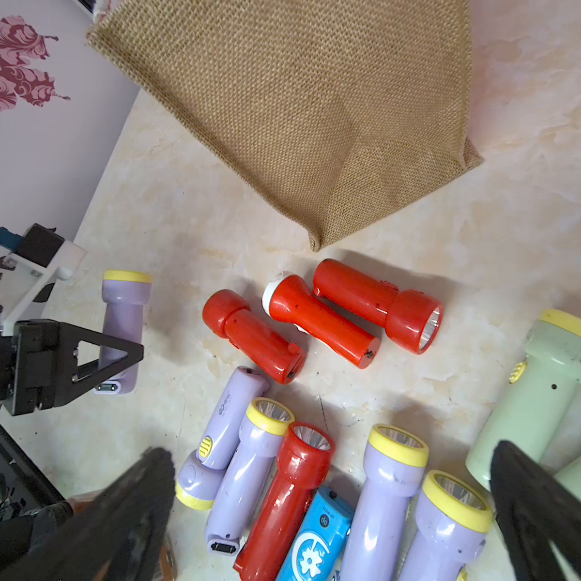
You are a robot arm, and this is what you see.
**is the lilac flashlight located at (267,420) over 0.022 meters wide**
Yes

